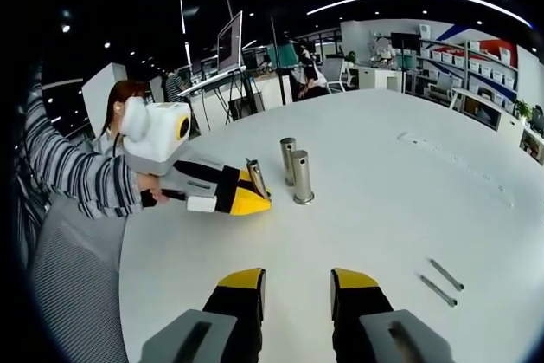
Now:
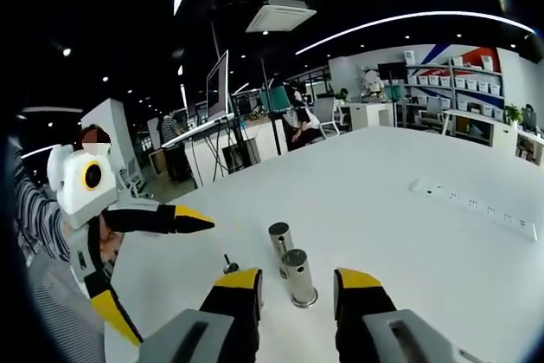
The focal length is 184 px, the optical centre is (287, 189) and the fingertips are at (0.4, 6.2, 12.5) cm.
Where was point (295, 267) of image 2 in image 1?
[298, 159]
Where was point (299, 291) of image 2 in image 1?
[300, 189]
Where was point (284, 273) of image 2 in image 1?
[288, 181]
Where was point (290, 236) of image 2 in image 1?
[295, 143]
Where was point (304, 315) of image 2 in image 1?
[303, 212]
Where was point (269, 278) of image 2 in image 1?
[275, 186]
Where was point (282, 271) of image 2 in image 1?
[287, 180]
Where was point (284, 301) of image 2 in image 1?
[287, 201]
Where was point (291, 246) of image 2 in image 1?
[295, 149]
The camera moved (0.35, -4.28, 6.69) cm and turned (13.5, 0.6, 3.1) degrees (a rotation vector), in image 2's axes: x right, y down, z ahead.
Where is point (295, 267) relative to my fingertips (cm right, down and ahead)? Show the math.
In image 1: (298, 159)
Lens distortion: too large to triangulate
Estimated depth ≈ 12.5 cm
Right of the camera ≈ 0.5 cm
Down from the camera ≈ 5.7 cm
From the fingertips = (right, down, depth) − fingertips = (0.5, 5.7, 12.5) − (0.4, 6.2, 12.5) = (0.1, -0.5, 0.0) cm
Between the fingers? yes
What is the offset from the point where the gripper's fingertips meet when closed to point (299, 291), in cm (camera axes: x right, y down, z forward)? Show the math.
In image 1: (300, 189)
Lens distortion: too large to triangulate
Estimated depth ≈ 13.9 cm
Right of the camera ≈ 1.0 cm
Down from the camera ≈ 8.7 cm
From the fingertips = (right, down, depth) − fingertips = (1.0, 8.7, 13.9) − (0.4, 6.2, 12.5) = (0.6, 2.5, 1.4) cm
Between the fingers? no
